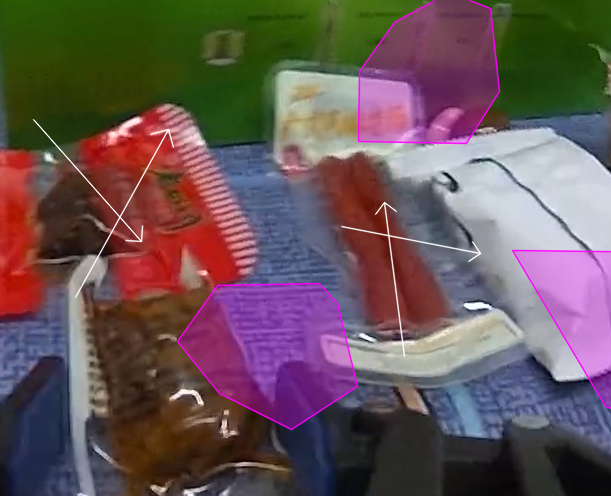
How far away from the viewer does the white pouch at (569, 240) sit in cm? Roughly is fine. 20cm
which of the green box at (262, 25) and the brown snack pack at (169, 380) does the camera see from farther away The green box
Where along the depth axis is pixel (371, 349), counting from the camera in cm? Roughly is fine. 18cm
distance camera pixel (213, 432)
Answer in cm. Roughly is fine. 13cm
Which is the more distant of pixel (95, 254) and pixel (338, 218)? Pixel (338, 218)
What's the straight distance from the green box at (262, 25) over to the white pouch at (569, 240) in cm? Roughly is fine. 12cm
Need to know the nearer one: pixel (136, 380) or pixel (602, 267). Pixel (136, 380)
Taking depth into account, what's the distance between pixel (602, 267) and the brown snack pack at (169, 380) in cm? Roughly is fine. 13cm
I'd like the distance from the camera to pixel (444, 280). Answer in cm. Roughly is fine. 20cm
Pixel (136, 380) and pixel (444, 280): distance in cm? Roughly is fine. 10cm
